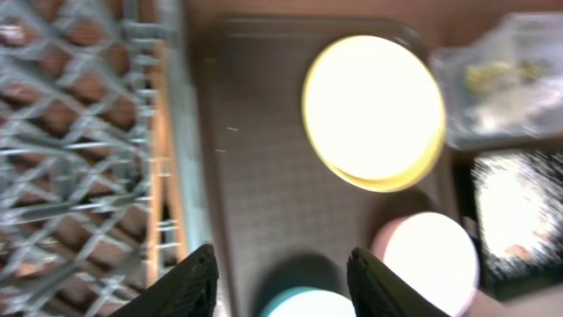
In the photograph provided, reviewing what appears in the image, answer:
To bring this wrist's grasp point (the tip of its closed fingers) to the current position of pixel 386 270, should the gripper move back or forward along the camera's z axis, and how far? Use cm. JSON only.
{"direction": "back", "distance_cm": 2.0}

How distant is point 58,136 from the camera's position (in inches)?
10.21

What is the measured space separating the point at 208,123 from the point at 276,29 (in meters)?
0.137

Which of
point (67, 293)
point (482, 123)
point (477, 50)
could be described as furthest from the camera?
point (482, 123)

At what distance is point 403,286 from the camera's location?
0.219 ft

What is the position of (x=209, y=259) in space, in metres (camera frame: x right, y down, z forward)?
(-0.023, 0.031, 0.087)

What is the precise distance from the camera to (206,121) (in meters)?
0.300

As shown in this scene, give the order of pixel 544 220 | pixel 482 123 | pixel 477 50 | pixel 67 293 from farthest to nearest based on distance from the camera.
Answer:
pixel 544 220 > pixel 482 123 > pixel 477 50 > pixel 67 293

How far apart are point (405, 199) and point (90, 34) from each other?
0.392 meters

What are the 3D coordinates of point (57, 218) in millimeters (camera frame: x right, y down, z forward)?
(-203, 54, 254)

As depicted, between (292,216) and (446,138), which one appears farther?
(446,138)

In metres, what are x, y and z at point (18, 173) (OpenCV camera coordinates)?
(-0.230, 0.012, 0.244)

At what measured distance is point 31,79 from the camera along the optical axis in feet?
0.838

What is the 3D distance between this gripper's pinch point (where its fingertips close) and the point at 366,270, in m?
0.030

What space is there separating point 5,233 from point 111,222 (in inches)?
3.11

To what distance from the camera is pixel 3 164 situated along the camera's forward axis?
0.787 ft

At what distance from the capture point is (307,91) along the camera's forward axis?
0.319 meters

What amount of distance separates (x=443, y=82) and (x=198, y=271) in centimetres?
41.8

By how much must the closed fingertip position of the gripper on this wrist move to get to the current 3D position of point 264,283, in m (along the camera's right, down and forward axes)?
(-0.020, 0.100, 0.210)

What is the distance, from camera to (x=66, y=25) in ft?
0.873

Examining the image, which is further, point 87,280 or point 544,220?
point 544,220

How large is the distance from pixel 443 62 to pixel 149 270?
0.440m

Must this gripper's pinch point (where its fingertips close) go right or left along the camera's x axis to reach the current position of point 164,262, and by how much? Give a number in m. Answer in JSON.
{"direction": "left", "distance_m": 0.114}

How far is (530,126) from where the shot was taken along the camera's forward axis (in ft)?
1.361

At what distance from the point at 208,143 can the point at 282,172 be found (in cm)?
8.7

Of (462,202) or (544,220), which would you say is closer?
(462,202)

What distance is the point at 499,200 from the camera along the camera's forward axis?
40.3 cm
